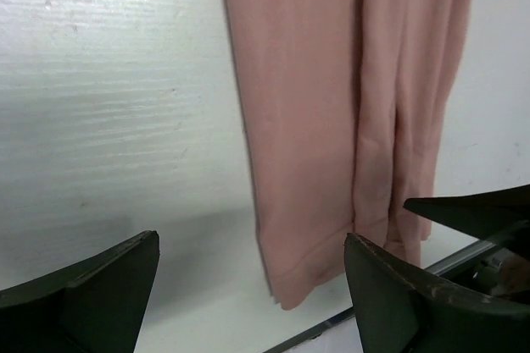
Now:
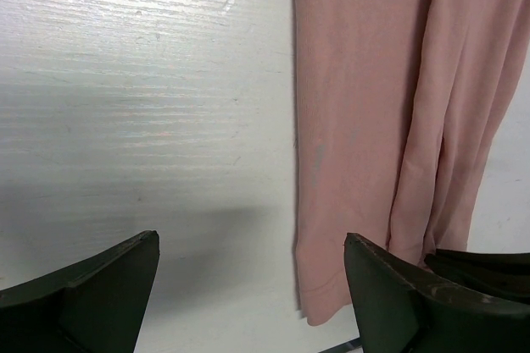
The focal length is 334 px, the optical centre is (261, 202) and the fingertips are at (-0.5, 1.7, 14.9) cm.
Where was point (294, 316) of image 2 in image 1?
[268, 303]
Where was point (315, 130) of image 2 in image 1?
[263, 114]
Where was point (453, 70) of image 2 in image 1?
[397, 41]
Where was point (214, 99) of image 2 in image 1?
[150, 91]
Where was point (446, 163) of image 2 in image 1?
[402, 134]
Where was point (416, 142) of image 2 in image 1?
[369, 116]
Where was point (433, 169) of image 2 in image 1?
[389, 142]
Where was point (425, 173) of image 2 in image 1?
[381, 146]
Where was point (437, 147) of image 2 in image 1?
[391, 120]
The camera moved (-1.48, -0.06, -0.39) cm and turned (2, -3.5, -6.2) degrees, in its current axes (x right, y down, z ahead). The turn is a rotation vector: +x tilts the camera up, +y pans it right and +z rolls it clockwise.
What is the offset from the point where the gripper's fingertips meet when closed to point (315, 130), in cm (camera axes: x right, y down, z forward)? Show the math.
Match in image 1: (263, 114)
Lens distortion: small
With the camera's turn undone = (263, 114) rotated by (-2, 3.5, 6.2) degrees = (292, 128)
Shift in x = 292 - 315 = -23 px
Pixels from centre = 292 - 261 = 31 px
Depth = (focal length * move right - pixels from centre * move ahead) / shift = (334 * (-1.48) - 31 * (-0.39)) / (-23) = (-494.32 - (-12.09)) / (-23) = -482.23 / (-23) = 21.0 cm
Right of the camera = (x - centre x) * depth / focal length = (315 - 261) * 21.0 / 334 = 3.4 cm
Down from the camera = (y - centre y) * depth / focal length = (130 - 202) * 21.0 / 334 = -4.5 cm
Offset = (right, down, depth) - fingertips = (3.4, -4.5, 21.0) - (-0.5, 1.7, 14.9) = (3.9, -6.2, 6.1) cm
If I closed now, would that point be between the fingertips? no
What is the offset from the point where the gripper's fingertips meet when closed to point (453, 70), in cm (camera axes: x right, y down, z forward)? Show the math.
Match in image 1: (397, 41)
Lens distortion: small
With the camera's turn undone = (397, 41) rotated by (-2, 3.5, 6.2) degrees = (435, 68)
Shift in x = 435 - 453 = -18 px
Pixels from centre = 435 - 261 = 174 px
Depth = (focal length * move right - pixels from centre * move ahead) / shift = (334 * (-1.48) - 174 * (-0.39)) / (-18) = (-494.32 - (-67.86)) / (-18) = -426.46 / (-18) = 23.7 cm
Right of the camera ≈ 13.8 cm
Down from the camera ≈ -9.5 cm
Offset = (right, down, depth) - fingertips = (13.8, -9.5, 23.7) - (-0.5, 1.7, 14.9) = (14.3, -11.2, 8.8) cm
If I closed now, would that point be between the fingertips? no
